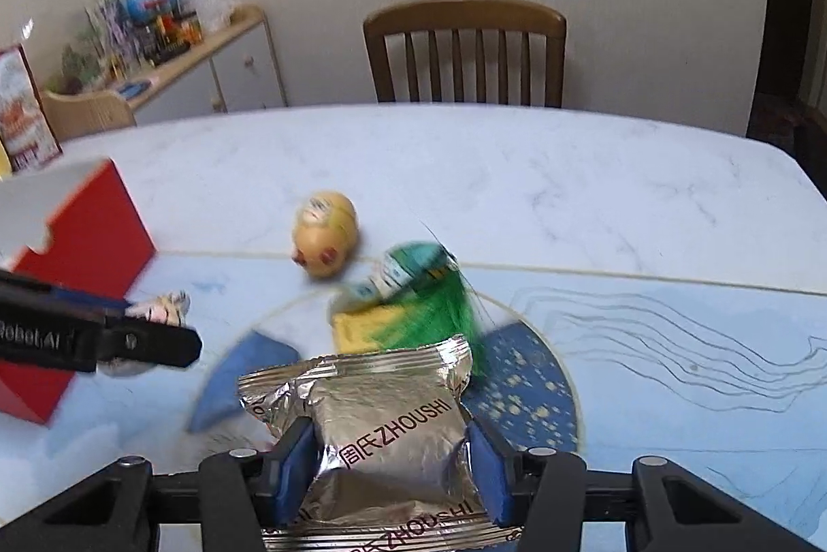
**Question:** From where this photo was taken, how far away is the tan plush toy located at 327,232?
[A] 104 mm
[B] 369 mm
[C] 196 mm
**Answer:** B

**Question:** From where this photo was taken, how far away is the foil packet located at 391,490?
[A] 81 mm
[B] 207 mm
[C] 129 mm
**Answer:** C

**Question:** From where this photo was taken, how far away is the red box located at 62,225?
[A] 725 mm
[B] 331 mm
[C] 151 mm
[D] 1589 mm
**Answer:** B

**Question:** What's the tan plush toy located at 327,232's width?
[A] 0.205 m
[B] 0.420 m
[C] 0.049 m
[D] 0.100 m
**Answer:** C

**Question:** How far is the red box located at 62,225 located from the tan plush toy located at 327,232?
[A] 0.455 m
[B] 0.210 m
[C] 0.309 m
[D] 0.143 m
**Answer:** B

